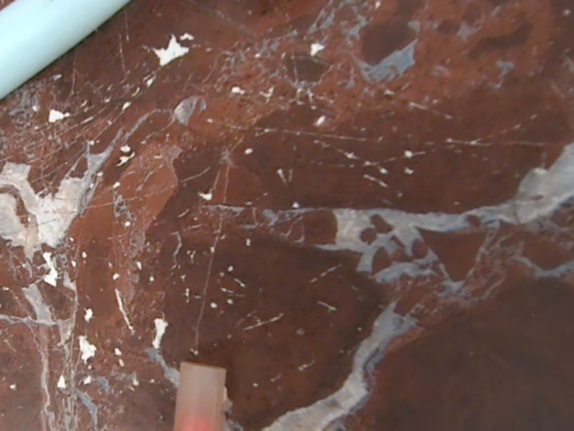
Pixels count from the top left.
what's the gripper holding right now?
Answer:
it doesn't look like it's holding anything.
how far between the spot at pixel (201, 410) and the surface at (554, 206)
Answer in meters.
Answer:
around 0.125m
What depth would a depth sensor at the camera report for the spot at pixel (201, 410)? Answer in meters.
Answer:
around 0.168m
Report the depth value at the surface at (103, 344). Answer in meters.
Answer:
around 0.180m
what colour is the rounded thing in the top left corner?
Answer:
it's a pale bluish-green.
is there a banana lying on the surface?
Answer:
no, there's no banana in view.
